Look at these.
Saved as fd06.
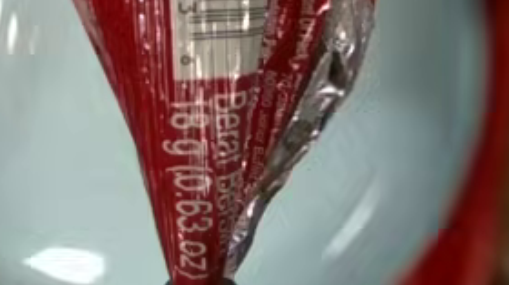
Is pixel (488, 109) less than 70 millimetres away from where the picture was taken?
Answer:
No
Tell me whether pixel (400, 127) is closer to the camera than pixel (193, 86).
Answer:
No
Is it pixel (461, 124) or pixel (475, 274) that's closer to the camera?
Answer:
Pixel (461, 124)
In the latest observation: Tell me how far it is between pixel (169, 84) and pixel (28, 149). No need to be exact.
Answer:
About 121 millimetres
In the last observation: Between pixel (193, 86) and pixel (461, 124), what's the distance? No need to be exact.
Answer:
About 108 millimetres
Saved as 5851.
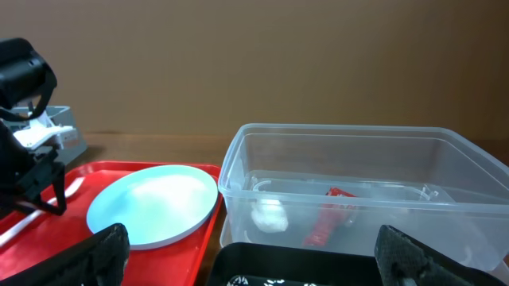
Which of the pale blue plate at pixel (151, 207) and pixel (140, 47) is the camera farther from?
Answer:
Pixel (140, 47)
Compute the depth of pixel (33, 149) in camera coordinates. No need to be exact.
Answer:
About 313 millimetres
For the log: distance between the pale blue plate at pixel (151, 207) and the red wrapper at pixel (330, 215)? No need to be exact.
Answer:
About 264 millimetres
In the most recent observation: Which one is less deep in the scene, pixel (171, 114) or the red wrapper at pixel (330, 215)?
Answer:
The red wrapper at pixel (330, 215)
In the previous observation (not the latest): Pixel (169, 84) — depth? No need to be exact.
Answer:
About 70 millimetres
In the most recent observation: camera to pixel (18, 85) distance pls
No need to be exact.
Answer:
About 282 millimetres
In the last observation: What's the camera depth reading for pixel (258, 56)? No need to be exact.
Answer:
About 539 millimetres
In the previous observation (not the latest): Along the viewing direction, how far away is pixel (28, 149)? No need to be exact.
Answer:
About 175 millimetres
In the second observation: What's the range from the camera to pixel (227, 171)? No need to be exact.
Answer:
About 298 millimetres
